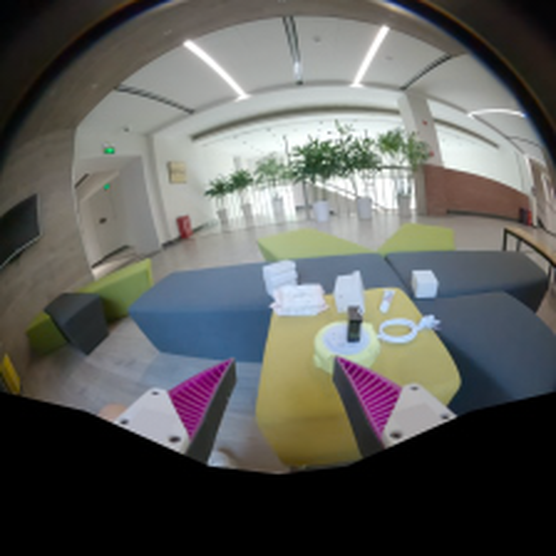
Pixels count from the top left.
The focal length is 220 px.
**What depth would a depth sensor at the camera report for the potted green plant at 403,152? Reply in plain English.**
332.5 cm or so.

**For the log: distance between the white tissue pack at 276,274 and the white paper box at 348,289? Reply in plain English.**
I'd say 31.6 cm.

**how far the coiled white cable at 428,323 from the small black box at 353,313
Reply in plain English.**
Just about 23.9 cm.

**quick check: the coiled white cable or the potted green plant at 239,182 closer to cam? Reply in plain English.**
The coiled white cable is closer.

